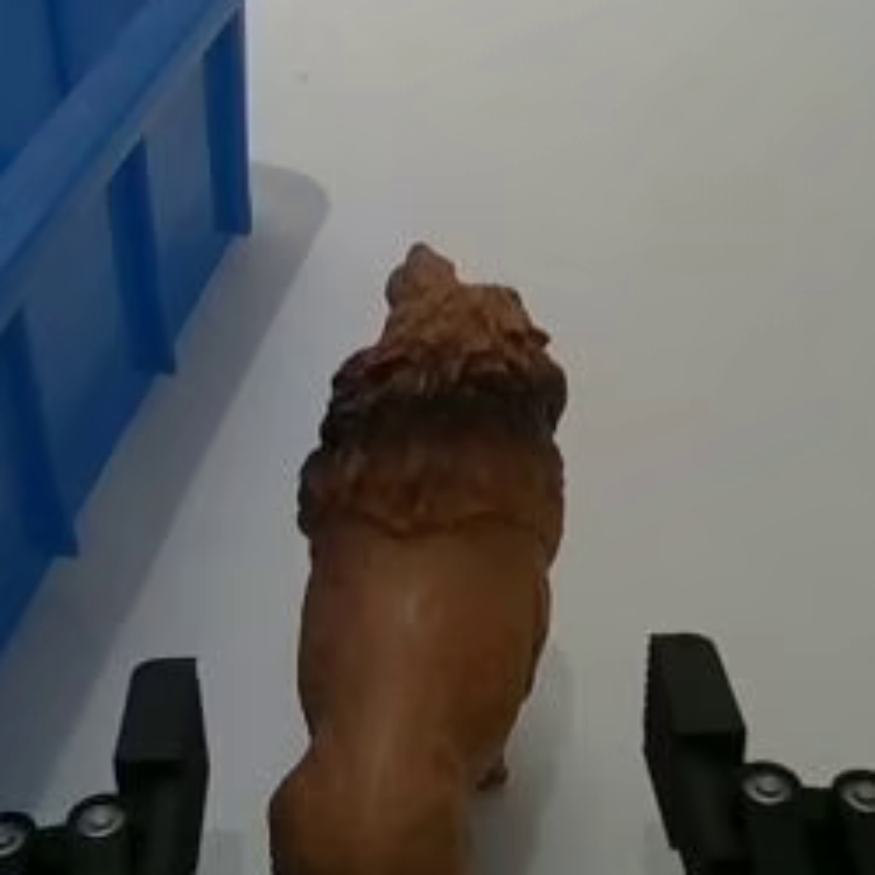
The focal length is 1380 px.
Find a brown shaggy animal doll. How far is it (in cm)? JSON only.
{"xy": [435, 474], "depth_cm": 16.5}
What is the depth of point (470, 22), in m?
0.39
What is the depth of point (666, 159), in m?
0.34
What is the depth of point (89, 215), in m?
0.21
